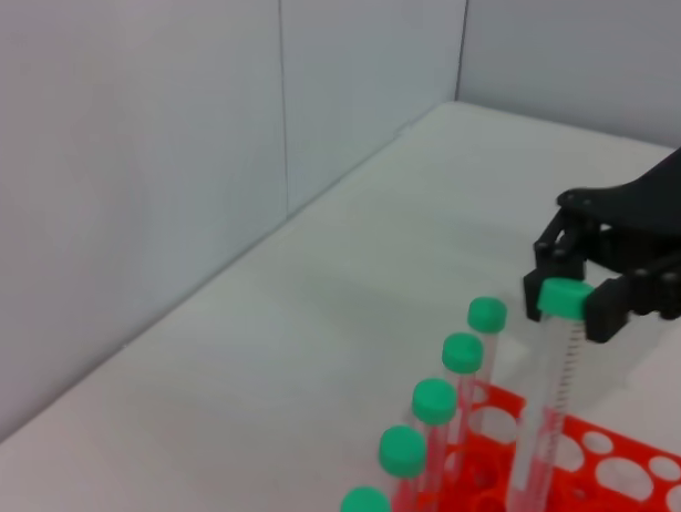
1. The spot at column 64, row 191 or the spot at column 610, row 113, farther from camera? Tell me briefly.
The spot at column 610, row 113 is further.
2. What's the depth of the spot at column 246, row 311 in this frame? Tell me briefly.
The camera is 55.4 cm from the spot at column 246, row 311.
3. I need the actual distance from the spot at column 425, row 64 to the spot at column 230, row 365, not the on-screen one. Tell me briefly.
The distance is about 47.8 cm.
